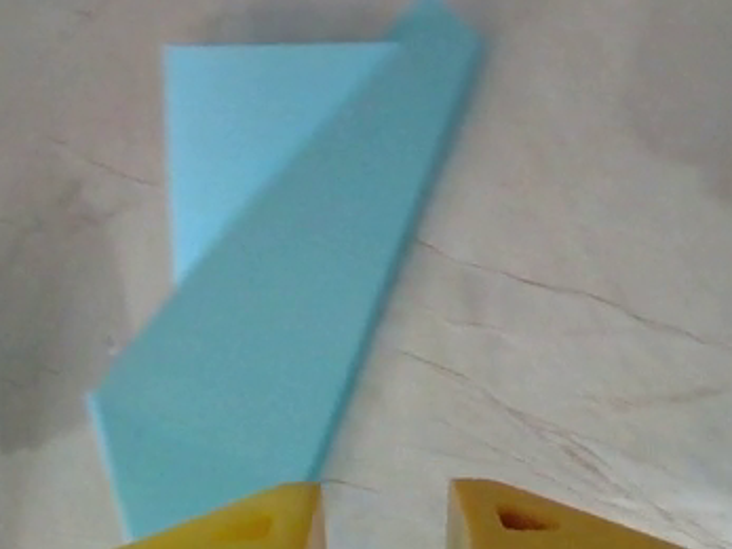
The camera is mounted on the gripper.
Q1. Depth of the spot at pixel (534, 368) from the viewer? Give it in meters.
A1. About 0.15 m.

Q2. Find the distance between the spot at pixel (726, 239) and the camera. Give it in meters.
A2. About 0.13 m.

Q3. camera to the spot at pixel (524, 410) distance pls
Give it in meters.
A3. About 0.15 m.

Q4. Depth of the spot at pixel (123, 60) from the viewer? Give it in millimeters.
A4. About 214 mm.

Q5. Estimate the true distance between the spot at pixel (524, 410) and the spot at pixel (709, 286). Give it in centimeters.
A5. About 4 cm.

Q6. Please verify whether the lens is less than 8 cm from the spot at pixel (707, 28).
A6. No.

